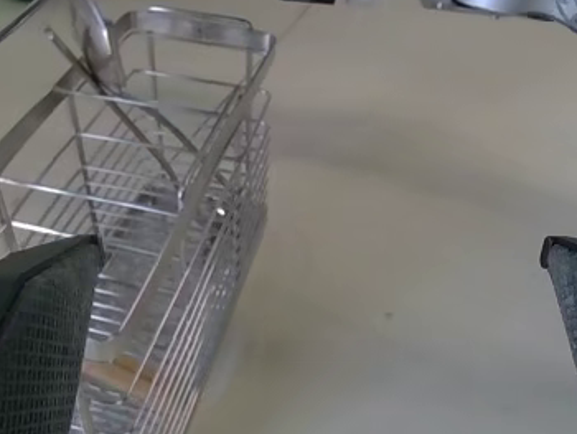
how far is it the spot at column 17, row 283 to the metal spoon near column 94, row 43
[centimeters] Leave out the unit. 21.9
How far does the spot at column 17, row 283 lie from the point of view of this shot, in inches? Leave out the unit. 2.9
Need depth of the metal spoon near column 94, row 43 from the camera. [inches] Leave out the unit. 10.7
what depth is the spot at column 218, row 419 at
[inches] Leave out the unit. 12.5
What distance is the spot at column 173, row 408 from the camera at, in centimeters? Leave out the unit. 28.7
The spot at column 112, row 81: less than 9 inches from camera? no
